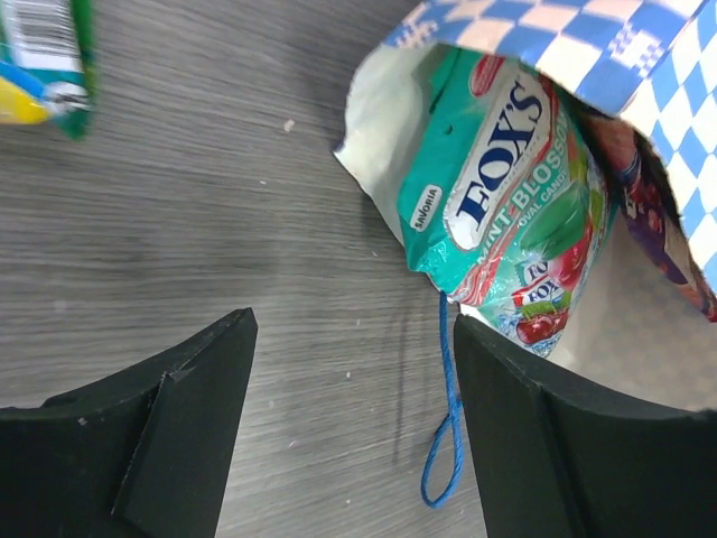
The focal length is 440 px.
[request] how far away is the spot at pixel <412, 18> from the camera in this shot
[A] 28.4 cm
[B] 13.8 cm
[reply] [B]
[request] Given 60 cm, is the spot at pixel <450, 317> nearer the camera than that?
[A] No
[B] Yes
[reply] [B]
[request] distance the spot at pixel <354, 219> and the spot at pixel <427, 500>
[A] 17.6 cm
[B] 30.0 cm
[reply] [A]
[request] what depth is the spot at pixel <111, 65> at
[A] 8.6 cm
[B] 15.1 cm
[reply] [B]
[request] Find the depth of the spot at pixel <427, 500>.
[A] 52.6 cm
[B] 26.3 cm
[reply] [B]
